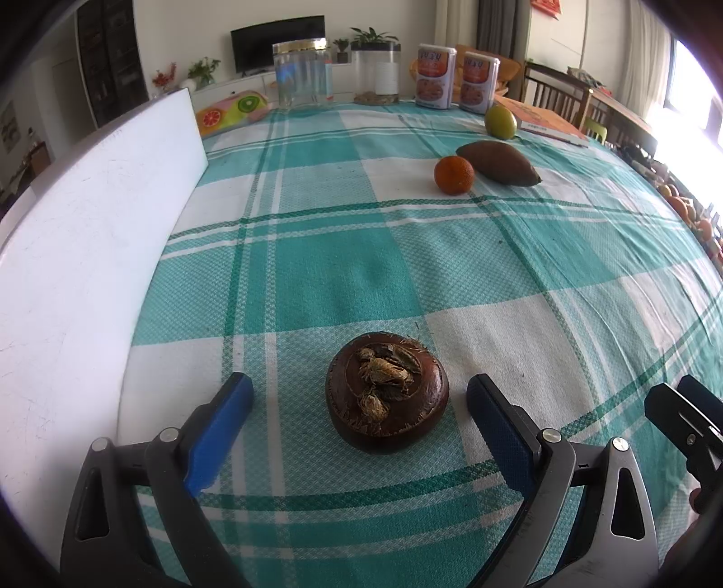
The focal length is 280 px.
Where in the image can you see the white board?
[90,253]

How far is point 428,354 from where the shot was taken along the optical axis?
0.331 ft

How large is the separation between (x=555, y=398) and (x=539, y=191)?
21.1cm

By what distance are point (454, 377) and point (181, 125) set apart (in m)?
0.293

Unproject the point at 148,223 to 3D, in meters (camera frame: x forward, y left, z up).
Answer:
(0.151, 0.147, 0.053)

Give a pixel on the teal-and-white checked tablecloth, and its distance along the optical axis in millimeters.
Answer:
(451, 262), 157 millimeters

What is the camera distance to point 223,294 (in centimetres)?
14.5

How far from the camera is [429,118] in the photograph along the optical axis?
339mm

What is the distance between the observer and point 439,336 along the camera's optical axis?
128mm

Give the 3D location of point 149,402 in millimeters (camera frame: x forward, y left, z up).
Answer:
(105, 105, -52)

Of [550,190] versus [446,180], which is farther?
[550,190]

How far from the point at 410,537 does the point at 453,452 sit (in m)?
0.039

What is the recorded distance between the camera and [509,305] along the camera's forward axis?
0.138 meters

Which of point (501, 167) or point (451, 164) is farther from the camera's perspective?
point (501, 167)

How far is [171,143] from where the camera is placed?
0.170 m

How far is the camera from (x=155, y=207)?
0.159 m

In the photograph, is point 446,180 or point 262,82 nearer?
point 446,180

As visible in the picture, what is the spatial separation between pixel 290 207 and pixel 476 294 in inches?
5.53

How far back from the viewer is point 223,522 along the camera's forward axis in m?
0.076

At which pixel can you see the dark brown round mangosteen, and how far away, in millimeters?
(387, 391), 89 millimeters
